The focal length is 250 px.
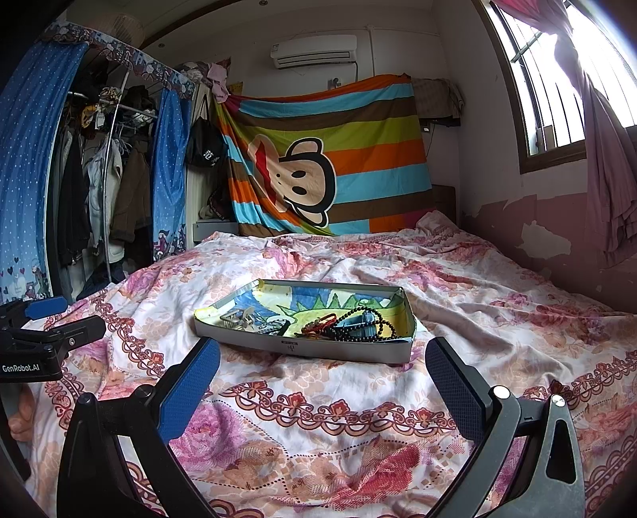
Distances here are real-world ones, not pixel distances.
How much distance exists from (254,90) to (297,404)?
257.4 centimetres

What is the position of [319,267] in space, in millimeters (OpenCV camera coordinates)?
(-3, -7, 895)

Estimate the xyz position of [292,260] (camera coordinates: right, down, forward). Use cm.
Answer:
(-11.1, -3.3, 97.3)

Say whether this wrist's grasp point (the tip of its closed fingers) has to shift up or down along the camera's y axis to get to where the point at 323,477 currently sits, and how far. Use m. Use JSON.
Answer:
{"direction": "down", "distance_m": 0.133}

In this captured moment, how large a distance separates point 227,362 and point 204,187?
63.11 inches

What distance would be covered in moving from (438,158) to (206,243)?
1798mm

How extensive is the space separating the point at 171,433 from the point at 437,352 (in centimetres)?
10.1

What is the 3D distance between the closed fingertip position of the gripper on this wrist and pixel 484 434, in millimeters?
95

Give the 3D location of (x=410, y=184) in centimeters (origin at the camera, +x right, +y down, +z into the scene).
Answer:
(65.9, -61.5, 162.9)

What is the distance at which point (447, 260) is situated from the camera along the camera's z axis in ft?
3.49

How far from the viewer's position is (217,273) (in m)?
0.58

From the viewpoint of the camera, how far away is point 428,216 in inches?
59.68

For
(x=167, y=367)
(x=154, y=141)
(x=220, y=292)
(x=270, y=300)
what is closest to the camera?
(x=167, y=367)

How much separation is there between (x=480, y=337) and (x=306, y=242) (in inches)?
45.11

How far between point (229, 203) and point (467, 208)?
1.72m

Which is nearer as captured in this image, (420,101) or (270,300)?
(270,300)

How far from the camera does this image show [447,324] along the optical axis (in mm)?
384

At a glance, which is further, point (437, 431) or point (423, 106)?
point (423, 106)

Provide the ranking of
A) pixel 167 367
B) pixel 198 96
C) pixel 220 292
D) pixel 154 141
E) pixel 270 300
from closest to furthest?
1. pixel 167 367
2. pixel 220 292
3. pixel 270 300
4. pixel 154 141
5. pixel 198 96

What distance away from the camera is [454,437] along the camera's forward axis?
0.16 m

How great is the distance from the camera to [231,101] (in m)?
1.49

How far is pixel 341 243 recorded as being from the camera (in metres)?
1.36

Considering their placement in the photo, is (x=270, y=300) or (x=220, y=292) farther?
(x=270, y=300)

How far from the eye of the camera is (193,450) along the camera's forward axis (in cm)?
15.8

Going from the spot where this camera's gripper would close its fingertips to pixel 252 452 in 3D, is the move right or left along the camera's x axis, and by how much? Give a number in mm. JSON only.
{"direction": "left", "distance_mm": 63}

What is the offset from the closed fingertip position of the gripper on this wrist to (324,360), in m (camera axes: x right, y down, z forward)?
(0.004, 0.085, 0.178)

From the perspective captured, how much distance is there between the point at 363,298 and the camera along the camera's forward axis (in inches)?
20.48
